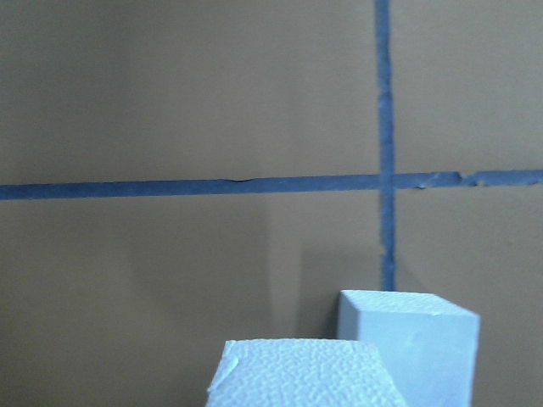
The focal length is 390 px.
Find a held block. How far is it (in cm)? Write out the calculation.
Position in the image: (301, 373)
Edges: (215, 373), (389, 373)
Apparent size = 389 − 215 = 174 px
Physical size ≈ 6.6 cm
Depth = focal length × physical size / apparent size = 390 × 6.6 / 174 = 14.8 cm
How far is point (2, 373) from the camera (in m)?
0.25
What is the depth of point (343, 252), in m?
0.25
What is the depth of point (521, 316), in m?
0.25
